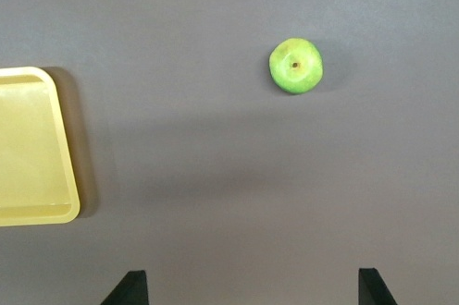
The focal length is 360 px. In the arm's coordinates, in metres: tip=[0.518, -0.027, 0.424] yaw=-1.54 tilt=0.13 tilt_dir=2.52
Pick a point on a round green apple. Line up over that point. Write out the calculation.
Round green apple: at (296, 60)
Spot straight below the gripper: (287, 125)
Error right in the image ≈ 0.015 m
Error up in the image ≈ 0.102 m
Image right, in the arm's axes = (cos(yaw), sin(yaw)) = (cos(-1.54), sin(-1.54)) = (0.031, -1.000)
Image up, in the arm's axes = (-sin(yaw), cos(yaw)) = (1.000, 0.031)
Move = error right × image right + error up × image up = 0.015 × (0.031, -1.000) + 0.102 × (1.000, 0.031) = (0.102, -0.012) m
Target = tip + move = (0.518, -0.027) + (0.102, -0.012) = (0.620, -0.039) m
Length of the move = √(0.102² + (-0.012)²) = 0.103 m
Lined up already (within 0.02 m)? 0.103 ≥ 0.02, so no
